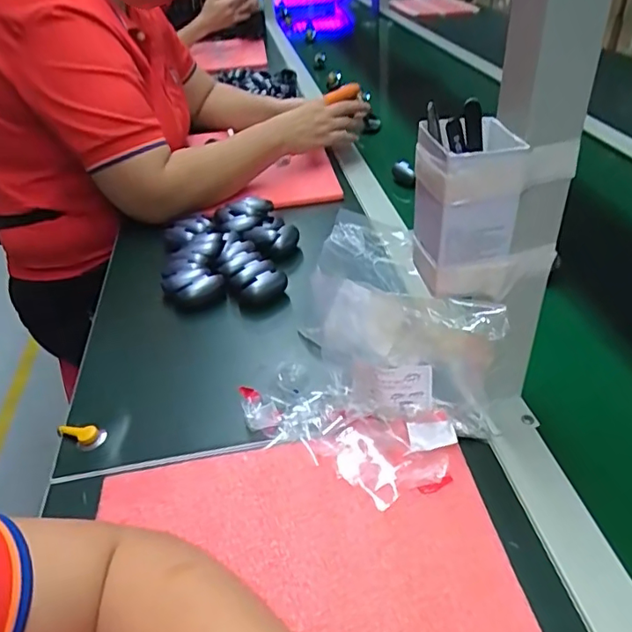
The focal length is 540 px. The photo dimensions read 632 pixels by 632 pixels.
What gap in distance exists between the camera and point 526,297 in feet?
1.30

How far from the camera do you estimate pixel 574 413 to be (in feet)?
2.69

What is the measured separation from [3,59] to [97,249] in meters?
0.27

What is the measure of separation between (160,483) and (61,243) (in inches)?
20.40

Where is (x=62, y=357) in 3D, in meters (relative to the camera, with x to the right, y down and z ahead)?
(-0.430, 0.071, 0.912)

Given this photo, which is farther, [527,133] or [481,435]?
[481,435]

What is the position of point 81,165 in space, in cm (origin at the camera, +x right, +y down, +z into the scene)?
(-30.6, -19.7, 70.3)

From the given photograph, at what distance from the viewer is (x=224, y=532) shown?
14.78 inches

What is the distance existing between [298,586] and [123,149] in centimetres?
56.8

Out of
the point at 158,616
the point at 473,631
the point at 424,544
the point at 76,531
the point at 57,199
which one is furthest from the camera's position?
the point at 57,199

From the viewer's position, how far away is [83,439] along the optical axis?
45.5 cm

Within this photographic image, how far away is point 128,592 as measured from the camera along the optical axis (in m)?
0.26

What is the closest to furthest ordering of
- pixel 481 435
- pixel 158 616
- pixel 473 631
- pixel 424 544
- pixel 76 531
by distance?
pixel 158 616
pixel 76 531
pixel 473 631
pixel 424 544
pixel 481 435

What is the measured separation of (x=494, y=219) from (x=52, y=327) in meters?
0.75

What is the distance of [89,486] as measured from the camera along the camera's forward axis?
0.43 meters

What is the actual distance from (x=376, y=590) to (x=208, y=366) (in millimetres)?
294

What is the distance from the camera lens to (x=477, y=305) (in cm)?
38.0

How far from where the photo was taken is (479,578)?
0.34m

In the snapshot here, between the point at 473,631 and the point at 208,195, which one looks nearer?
the point at 473,631

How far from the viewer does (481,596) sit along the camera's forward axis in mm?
327

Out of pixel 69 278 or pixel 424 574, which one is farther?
pixel 69 278

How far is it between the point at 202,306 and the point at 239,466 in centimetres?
22.6

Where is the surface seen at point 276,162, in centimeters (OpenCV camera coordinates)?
(-6.2, -24.2, 85.0)
